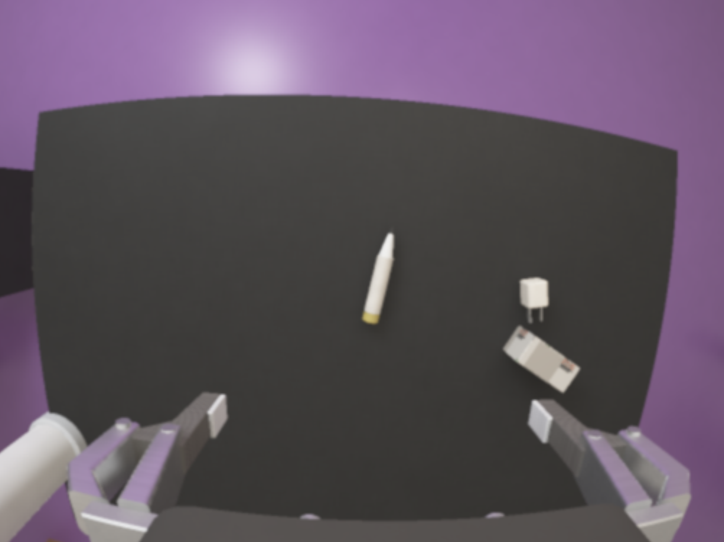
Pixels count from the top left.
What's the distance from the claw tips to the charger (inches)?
~12.3 in
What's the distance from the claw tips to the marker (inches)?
~10.8 in
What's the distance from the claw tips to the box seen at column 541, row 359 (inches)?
~12.2 in
